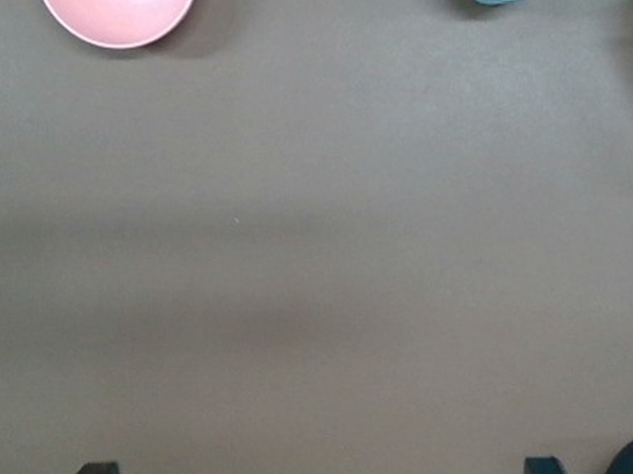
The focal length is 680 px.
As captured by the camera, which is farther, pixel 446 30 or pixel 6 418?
pixel 6 418

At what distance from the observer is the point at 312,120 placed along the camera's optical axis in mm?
610

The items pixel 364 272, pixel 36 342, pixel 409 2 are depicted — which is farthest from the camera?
pixel 36 342

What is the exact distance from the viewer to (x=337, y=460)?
0.662 metres

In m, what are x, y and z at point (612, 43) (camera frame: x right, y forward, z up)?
(0.260, 0.574, 0.170)

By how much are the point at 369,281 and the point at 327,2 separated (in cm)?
25.1

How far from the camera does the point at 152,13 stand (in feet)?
1.950

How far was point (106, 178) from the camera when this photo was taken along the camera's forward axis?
0.636m

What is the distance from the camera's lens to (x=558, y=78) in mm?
584

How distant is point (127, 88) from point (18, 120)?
105mm

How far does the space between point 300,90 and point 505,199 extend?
0.208 m

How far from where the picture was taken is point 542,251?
61.0cm

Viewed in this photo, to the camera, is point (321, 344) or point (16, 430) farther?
point (16, 430)

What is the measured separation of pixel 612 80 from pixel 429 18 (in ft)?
0.561

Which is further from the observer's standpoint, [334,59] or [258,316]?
[258,316]

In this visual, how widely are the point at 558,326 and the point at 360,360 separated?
187 mm

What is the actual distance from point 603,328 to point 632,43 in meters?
0.260

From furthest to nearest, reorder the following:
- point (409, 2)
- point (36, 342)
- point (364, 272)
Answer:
point (36, 342)
point (364, 272)
point (409, 2)

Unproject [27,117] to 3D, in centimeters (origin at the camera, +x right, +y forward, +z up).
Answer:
(-26.0, 63.4, 10.9)

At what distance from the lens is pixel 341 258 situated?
0.628 m

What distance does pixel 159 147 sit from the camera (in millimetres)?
627

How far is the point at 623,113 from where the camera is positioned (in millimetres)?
583

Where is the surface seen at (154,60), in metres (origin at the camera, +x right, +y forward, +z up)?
(-0.143, 0.615, 0.157)
